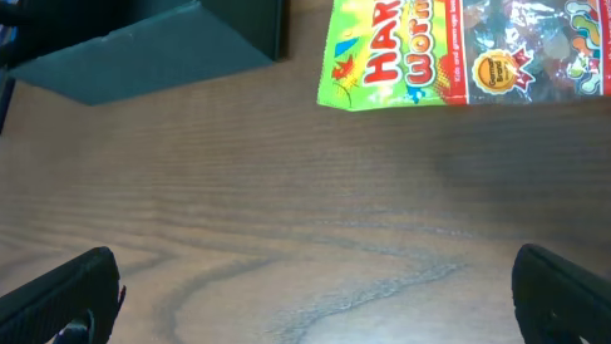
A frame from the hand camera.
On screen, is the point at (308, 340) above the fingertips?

no

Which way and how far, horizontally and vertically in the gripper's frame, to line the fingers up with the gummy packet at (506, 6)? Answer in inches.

right by 4.2 and up by 1.6

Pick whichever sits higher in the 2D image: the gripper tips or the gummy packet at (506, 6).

the gummy packet at (506, 6)

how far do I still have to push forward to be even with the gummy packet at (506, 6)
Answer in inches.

6.3

